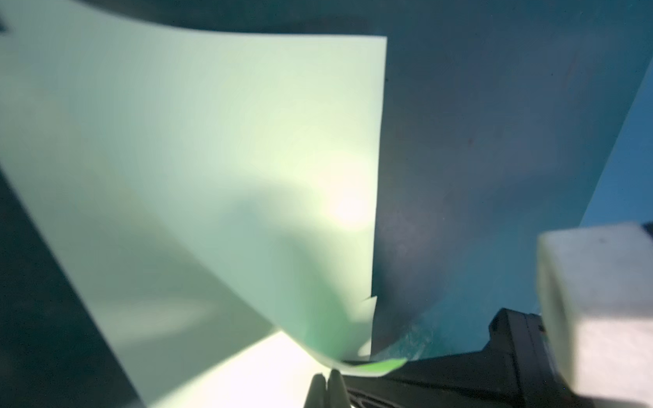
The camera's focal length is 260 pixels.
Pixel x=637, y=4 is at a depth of 10.0 inches.
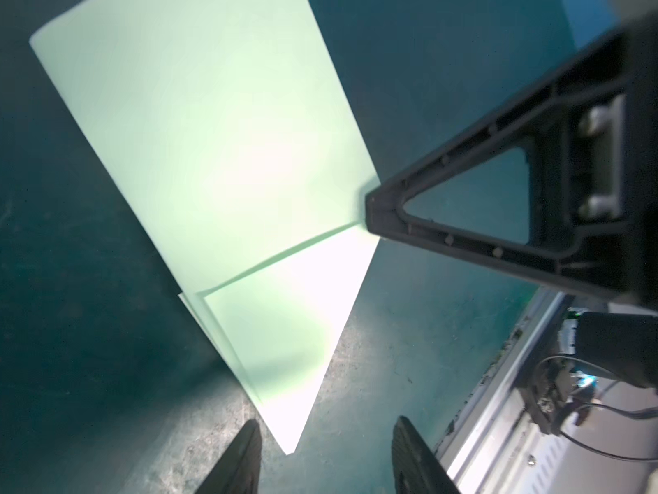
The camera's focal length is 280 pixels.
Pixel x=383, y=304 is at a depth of 7.6 inches.
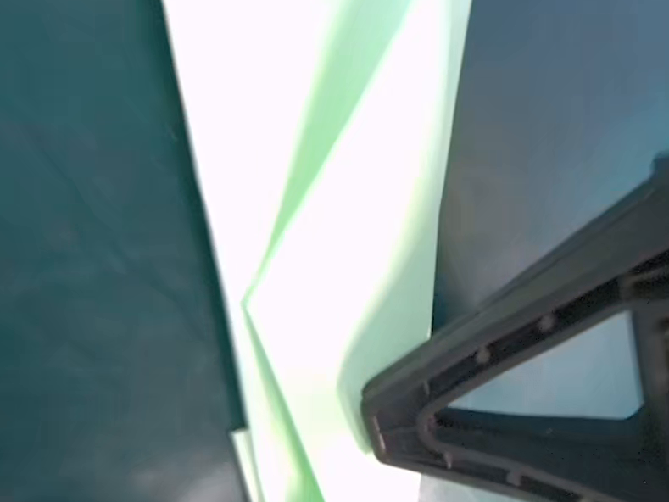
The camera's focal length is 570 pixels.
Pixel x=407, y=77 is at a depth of 6.0 inches.
